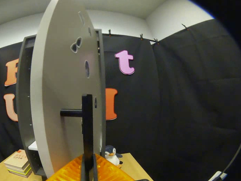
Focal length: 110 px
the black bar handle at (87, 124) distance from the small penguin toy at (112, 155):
69cm.
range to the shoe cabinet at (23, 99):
36cm.
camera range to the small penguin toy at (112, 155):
63cm.
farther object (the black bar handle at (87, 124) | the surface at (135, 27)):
The surface at (135, 27).
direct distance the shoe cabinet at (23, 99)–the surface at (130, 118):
86cm.
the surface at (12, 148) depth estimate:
58cm.
